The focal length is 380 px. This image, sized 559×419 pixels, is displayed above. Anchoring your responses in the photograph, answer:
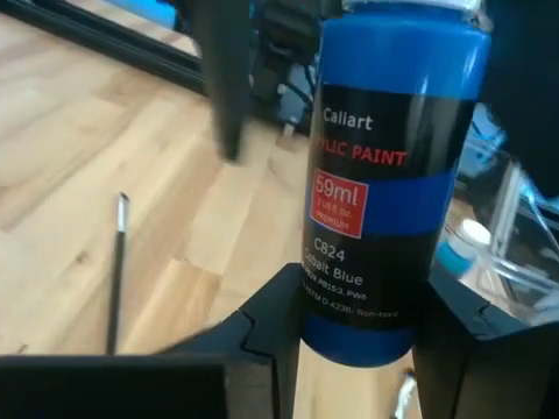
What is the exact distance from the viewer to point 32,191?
0.322m

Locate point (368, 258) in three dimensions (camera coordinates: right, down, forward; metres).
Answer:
(0.019, 0.010, 0.078)

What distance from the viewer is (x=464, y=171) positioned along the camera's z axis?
0.566 m

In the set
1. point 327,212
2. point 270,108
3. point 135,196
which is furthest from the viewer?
point 270,108

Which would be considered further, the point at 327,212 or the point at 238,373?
the point at 327,212

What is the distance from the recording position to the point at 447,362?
6.1cm

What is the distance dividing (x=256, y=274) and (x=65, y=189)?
17.8 cm

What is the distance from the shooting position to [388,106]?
0.067 m

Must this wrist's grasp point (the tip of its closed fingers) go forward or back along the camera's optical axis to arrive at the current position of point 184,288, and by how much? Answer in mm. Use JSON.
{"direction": "forward", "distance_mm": 190}

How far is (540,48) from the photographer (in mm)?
86

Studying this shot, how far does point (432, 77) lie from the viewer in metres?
0.065

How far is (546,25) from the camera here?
86mm

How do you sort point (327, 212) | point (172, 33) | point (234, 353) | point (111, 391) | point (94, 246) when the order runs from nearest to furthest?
1. point (111, 391)
2. point (234, 353)
3. point (327, 212)
4. point (94, 246)
5. point (172, 33)

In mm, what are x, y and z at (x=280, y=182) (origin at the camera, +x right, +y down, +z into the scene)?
(1, -32, 447)

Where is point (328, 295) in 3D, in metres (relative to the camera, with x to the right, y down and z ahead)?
(0.011, 0.019, 0.084)

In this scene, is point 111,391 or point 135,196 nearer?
point 111,391

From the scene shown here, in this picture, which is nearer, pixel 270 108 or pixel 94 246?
pixel 94 246

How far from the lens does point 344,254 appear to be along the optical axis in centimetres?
7.9

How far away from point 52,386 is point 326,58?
0.217ft

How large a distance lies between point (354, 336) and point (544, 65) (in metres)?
0.078

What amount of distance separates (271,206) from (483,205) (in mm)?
340

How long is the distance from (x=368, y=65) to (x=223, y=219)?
0.312 metres

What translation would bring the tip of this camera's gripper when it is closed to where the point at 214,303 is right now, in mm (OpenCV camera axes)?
(-68, 53, 188)

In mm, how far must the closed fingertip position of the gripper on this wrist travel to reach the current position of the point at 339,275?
28

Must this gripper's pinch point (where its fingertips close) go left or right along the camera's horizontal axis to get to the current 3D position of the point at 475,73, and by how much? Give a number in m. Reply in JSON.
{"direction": "right", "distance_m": 0.018}

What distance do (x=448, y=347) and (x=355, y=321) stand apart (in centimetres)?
2.5

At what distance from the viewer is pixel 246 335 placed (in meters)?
0.065
